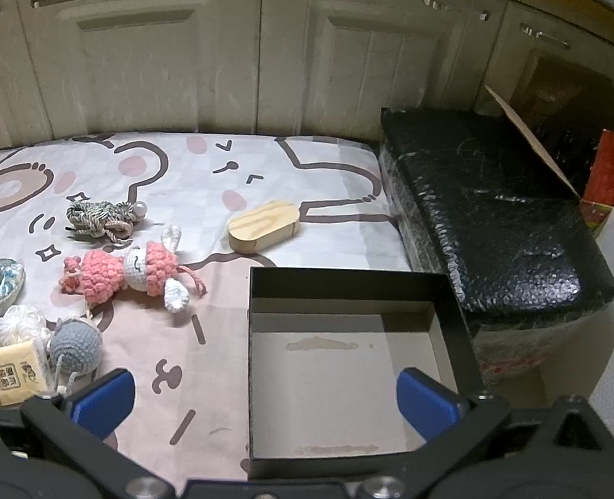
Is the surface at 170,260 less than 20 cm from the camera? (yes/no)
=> No.
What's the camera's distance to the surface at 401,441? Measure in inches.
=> 13.0 in or so.
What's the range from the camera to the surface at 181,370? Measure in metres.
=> I'd say 0.349 m.
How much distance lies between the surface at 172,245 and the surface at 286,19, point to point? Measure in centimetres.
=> Close to 33.5 cm.
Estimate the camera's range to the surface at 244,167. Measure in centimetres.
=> Looks like 56.7 cm.
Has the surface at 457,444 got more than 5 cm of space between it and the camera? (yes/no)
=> Yes.
